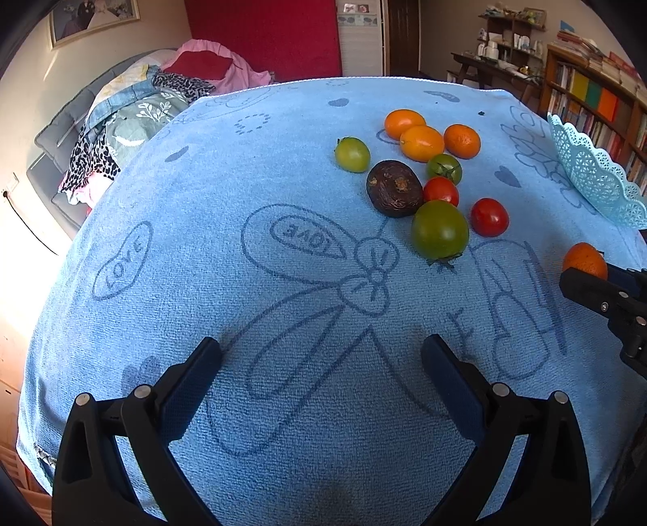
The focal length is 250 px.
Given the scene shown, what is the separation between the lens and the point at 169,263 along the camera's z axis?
15.0 cm

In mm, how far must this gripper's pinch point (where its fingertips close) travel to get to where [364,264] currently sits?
46

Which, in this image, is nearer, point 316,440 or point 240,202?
point 316,440

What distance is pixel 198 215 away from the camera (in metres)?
0.18

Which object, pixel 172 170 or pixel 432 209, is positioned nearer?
pixel 432 209

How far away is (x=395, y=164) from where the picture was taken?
0.502 feet

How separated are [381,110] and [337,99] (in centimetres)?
7.8

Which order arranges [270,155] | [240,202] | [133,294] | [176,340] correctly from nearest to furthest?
[176,340]
[133,294]
[240,202]
[270,155]

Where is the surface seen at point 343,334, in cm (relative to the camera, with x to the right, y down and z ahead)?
(1.1, 3.3, 11.9)

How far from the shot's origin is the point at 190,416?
7.2 centimetres

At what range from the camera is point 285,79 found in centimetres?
231.7

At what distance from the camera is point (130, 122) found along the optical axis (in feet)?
2.02

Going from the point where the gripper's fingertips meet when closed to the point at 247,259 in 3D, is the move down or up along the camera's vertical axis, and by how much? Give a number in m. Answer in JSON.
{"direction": "up", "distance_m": 0.040}

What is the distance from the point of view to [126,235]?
173mm

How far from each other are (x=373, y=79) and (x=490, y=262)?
0.49 metres

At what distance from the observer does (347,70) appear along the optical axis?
241.9cm

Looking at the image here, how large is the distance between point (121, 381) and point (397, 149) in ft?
0.95

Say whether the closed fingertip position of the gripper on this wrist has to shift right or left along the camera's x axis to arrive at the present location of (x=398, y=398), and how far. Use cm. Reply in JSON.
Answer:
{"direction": "right", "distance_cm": 3.5}

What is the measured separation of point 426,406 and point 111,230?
0.29m

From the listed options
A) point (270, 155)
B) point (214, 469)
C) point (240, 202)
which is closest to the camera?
point (214, 469)

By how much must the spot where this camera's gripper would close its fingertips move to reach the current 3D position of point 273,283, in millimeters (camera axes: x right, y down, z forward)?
(-27, -26, 7)

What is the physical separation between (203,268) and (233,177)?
0.10 m

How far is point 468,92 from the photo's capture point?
373mm

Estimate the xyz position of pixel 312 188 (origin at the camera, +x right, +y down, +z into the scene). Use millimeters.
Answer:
(-7, -60, 185)

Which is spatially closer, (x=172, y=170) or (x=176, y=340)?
(x=176, y=340)

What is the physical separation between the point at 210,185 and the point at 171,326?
5.24 inches

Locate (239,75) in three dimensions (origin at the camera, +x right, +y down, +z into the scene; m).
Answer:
(-0.585, -1.378, 1.324)
